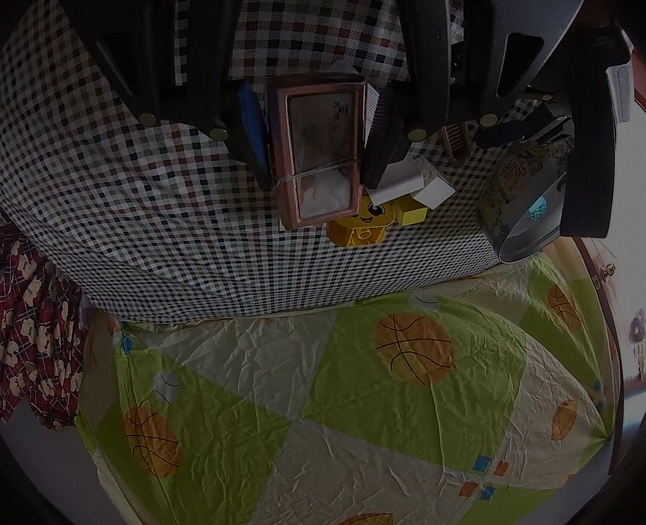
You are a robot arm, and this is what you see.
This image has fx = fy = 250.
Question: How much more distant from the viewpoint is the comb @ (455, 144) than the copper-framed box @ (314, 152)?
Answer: 80 millimeters

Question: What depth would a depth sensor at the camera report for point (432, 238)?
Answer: 343 millimeters

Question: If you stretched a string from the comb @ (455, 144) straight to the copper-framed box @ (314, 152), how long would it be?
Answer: 152 millimeters

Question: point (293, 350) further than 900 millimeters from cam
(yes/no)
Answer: no

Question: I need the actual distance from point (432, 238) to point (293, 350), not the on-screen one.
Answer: 303 millimeters

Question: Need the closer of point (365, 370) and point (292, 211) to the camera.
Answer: point (292, 211)

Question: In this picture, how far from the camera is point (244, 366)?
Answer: 393 millimeters

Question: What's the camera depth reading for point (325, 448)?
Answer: 317 millimeters

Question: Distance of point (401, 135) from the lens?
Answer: 78 millimeters

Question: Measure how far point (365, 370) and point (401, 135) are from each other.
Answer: 414 millimeters

